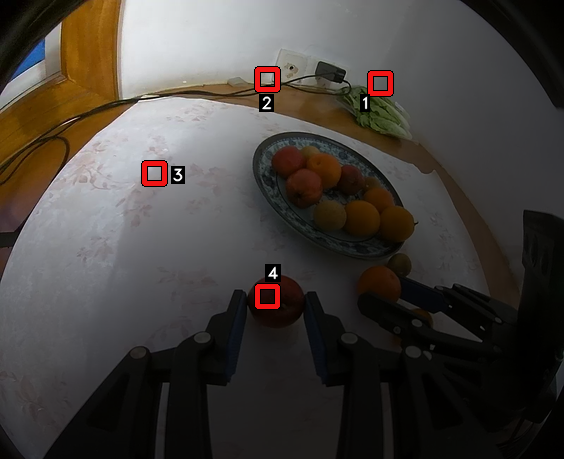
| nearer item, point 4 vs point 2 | Point 4 |
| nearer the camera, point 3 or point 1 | Point 3 |
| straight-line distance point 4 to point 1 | 32.1 in |
